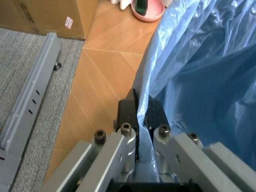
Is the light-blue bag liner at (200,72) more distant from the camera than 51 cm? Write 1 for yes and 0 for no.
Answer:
0
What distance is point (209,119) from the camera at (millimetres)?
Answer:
About 246 mm
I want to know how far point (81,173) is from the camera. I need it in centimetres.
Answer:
About 7.5 cm
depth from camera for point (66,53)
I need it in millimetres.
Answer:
About 656 mm
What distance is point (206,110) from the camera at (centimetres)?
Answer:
About 24.3 cm
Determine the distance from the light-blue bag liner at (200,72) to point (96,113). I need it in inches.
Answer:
About 16.3 in
